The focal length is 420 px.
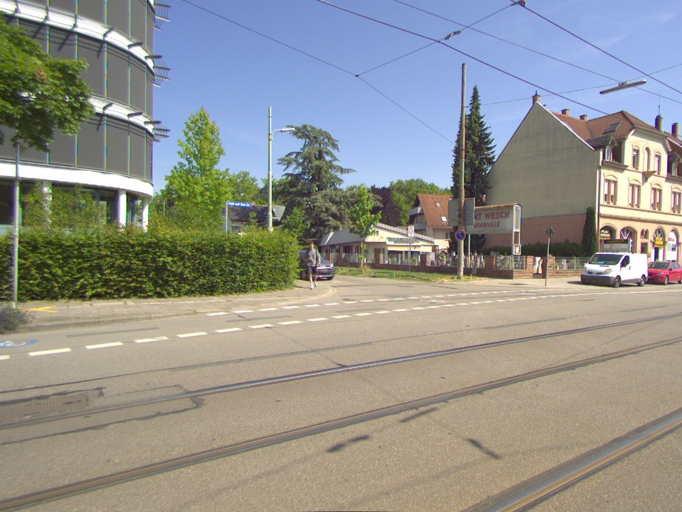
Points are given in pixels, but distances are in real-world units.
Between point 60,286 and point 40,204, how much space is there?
5813 mm

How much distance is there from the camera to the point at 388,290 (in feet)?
49.8

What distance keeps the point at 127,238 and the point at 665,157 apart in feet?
168

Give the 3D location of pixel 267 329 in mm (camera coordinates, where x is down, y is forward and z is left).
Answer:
(1283, 7620, 1335)

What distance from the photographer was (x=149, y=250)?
12.3 metres

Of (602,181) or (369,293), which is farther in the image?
(602,181)

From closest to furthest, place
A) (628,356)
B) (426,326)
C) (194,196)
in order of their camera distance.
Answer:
(628,356), (426,326), (194,196)

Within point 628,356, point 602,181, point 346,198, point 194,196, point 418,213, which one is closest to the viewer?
point 628,356

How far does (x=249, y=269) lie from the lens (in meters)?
14.2

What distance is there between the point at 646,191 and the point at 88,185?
4696 centimetres

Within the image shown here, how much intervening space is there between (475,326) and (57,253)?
1056 centimetres

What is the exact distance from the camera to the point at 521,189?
42.4 metres

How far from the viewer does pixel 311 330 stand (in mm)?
7739

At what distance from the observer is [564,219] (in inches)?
1508

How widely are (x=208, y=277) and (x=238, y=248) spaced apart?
1.32 meters

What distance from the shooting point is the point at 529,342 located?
704 centimetres

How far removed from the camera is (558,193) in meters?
38.8

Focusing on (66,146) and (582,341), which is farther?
(66,146)

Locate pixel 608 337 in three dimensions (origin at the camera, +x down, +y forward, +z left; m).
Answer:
(1.43, 7.57, -4.90)

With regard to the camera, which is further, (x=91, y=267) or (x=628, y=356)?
(x=91, y=267)

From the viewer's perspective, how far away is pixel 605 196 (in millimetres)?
37119

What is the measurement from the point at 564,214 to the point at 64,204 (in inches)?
1502

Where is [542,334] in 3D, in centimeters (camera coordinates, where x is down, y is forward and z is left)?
(139, 764, -372)
